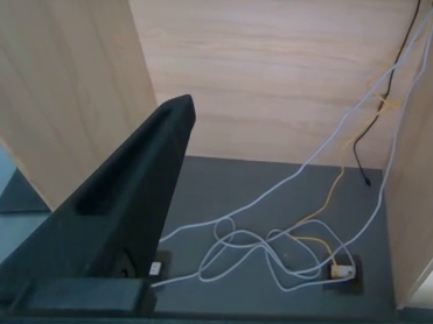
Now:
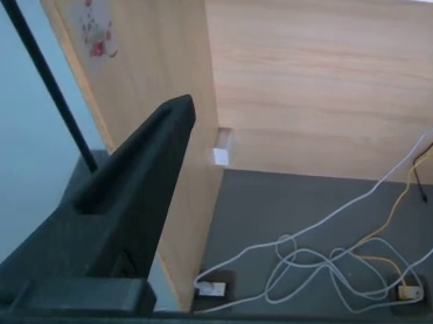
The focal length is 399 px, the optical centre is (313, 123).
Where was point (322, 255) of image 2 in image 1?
[259, 236]
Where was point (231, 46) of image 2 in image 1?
[157, 30]
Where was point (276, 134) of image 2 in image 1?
[216, 119]
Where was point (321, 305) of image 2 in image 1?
[252, 283]
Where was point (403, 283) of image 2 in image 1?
[334, 262]
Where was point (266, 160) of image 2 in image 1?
[211, 145]
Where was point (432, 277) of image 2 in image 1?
[365, 257]
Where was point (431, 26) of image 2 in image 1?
[344, 7]
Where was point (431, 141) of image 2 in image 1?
[367, 125]
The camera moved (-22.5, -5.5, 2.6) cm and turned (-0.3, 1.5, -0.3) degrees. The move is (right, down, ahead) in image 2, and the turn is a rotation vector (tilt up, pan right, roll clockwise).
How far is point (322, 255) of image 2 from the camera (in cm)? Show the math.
Match in image 1: (259, 236)
Lens distortion: small
Corrected for the turn = (259, 236) rotated by (0.3, -1.5, 0.3) degrees = (248, 234)
Parallax in x = 248 − 322 = -74 px
Pixels from centre = 248 − 313 = -65 px
Depth = (focal length × move right − pixels from centre × move ahead) ÷ parallax = (399 × (-22.5) − (-65) × 2.6) ÷ (-74) = (-8977.5 − (-169)) ÷ (-74) = -8808.5 ÷ (-74) = 119.0 cm
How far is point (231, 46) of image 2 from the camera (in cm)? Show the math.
Match in image 1: (157, 30)
Lens distortion: small
Corrected for the turn = (157, 30) rotated by (0.3, -1.5, 0.3) degrees = (145, 26)
Parallax in x = 145 − 231 = -86 px
Pixels from centre = 145 − 313 = -168 px
Depth = (focal length × move right − pixels from centre × move ahead) ÷ parallax = (399 × (-22.5) − (-168) × 2.6) ÷ (-86) = (-8977.5 − (-436.8)) ÷ (-86) = -8540.7 ÷ (-86) = 99.3 cm
